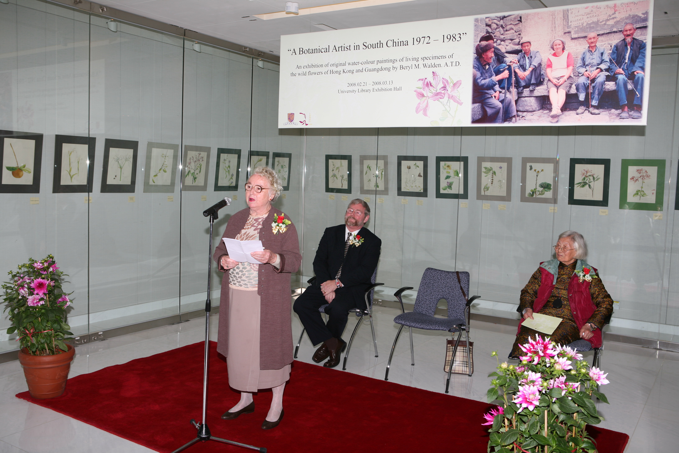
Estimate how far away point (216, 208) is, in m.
3.287
